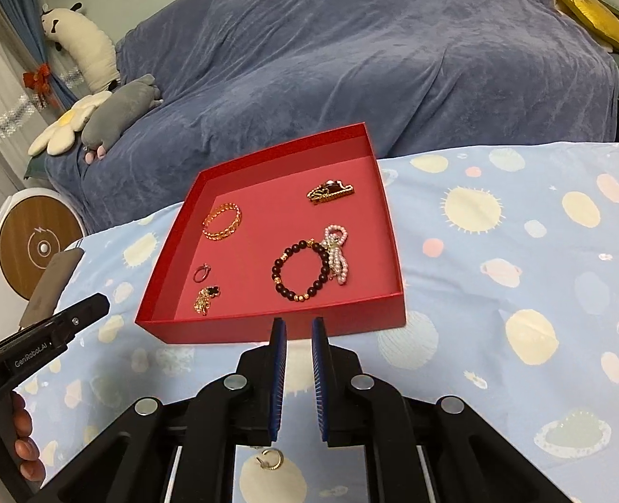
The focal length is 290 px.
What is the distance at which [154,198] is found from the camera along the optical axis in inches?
36.90

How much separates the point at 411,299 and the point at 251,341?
0.139 m

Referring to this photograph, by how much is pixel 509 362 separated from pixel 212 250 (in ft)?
1.079

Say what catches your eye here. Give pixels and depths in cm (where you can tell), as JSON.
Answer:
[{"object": "loose hoop earring", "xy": [271, 459]}, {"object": "red tray", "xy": [257, 285], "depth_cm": 28.6}, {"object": "gold brooch", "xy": [329, 190], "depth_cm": 32.4}, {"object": "small ring", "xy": [201, 271]}, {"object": "gold bangle", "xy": [223, 221]}, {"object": "dark bead bracelet", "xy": [300, 270]}]

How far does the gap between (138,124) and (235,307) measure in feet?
3.549

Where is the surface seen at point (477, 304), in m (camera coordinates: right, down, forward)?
(0.133, 0.042, 0.201)

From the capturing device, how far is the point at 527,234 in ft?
0.724

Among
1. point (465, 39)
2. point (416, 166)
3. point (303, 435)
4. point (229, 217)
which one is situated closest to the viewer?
point (303, 435)

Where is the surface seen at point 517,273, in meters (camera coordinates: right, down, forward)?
(0.178, 0.019, 0.203)

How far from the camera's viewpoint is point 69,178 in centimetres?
92.7

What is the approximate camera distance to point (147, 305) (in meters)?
0.259

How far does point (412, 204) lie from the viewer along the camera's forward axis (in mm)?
290

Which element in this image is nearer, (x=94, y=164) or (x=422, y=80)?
(x=422, y=80)

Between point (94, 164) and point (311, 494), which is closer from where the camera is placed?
point (311, 494)

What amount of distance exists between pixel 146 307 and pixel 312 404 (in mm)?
186

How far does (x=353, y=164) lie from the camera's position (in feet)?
1.176

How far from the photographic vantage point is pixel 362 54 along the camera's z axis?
666 millimetres

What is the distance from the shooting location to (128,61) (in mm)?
1101
